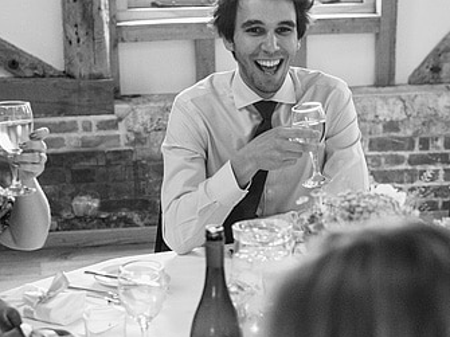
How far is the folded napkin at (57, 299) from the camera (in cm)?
210.0
